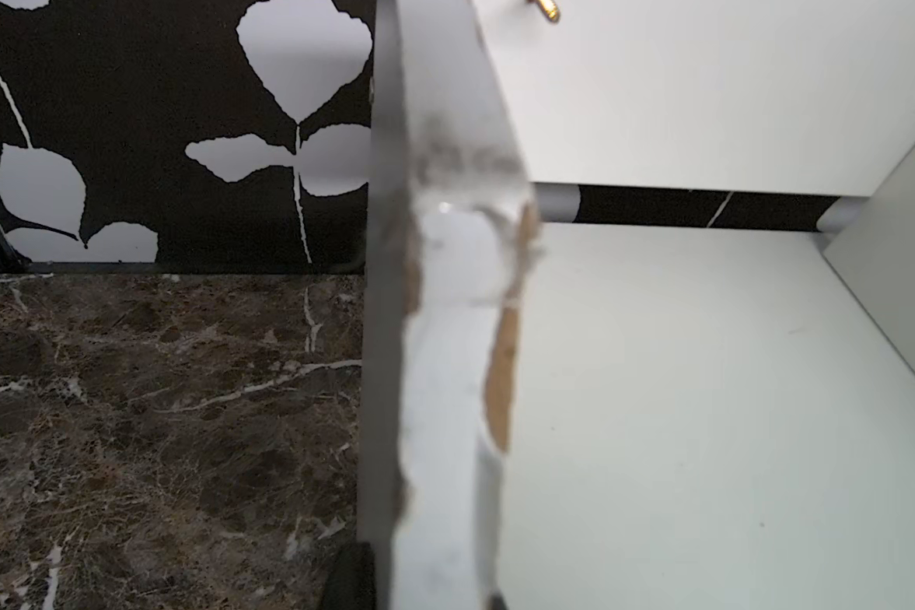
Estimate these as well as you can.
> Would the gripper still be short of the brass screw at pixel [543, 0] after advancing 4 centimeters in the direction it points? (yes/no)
yes
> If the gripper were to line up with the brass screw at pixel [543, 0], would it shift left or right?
right
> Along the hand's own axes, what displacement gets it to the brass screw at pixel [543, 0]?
right: 3.4 centimeters; up: 8.5 centimeters; forward: 9.0 centimeters
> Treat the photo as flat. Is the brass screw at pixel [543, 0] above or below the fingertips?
above
